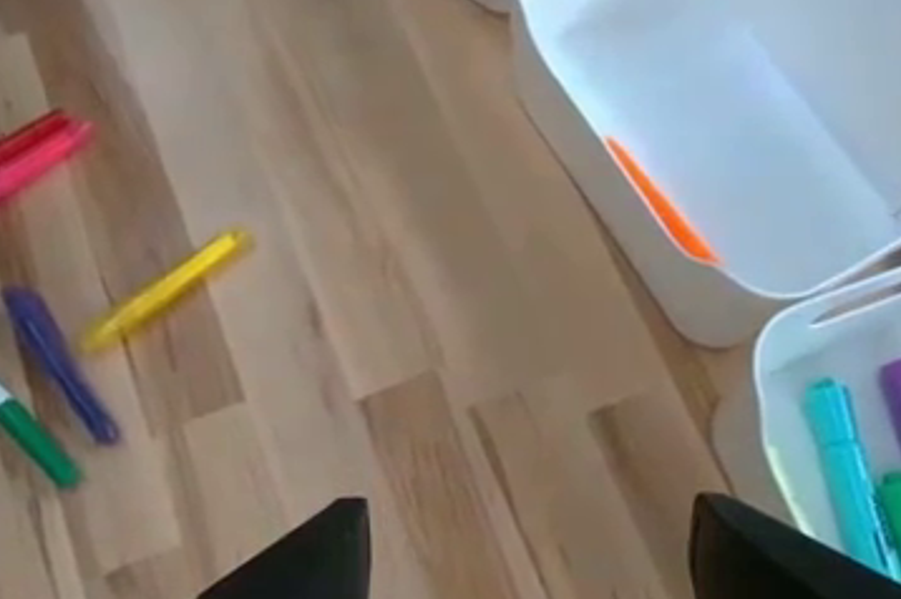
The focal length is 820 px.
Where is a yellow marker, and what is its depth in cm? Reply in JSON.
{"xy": [177, 283], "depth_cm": 36.5}
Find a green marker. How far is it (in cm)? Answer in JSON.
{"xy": [8, 414], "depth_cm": 34.5}
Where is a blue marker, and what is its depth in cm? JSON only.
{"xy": [831, 411], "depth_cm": 33.8}
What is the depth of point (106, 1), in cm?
41.8
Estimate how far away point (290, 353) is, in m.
0.364
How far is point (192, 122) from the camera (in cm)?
39.8
